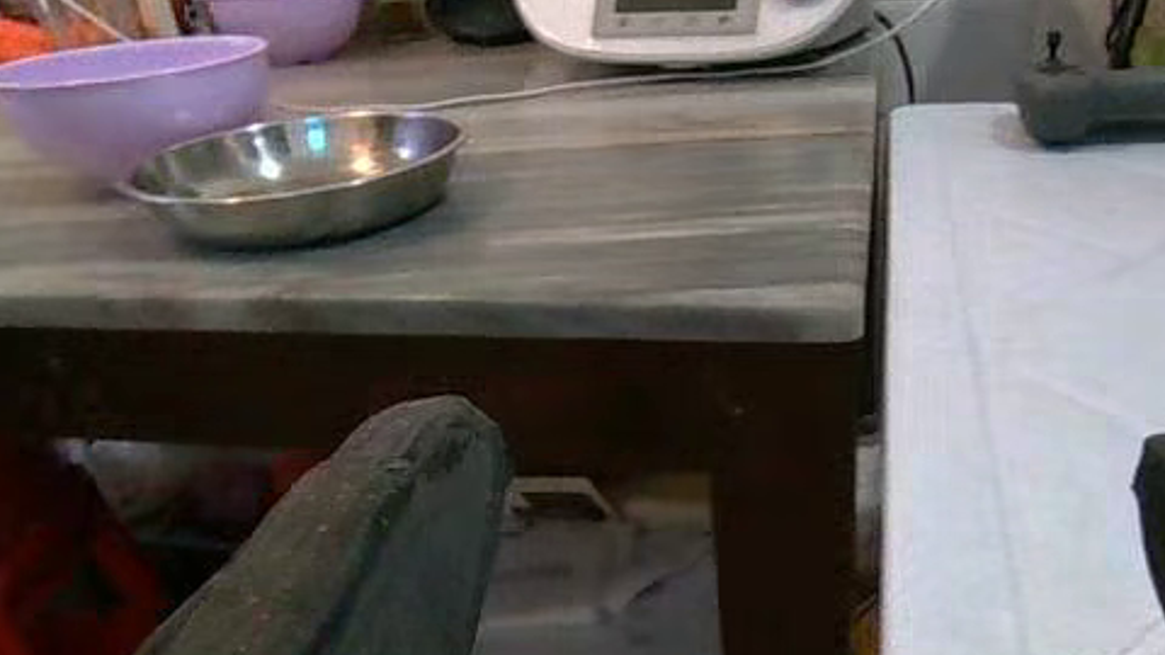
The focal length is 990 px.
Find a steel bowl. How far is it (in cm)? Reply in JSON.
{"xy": [382, 178], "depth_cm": 44.0}
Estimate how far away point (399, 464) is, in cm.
7.9
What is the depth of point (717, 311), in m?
0.376
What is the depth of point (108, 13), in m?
0.827
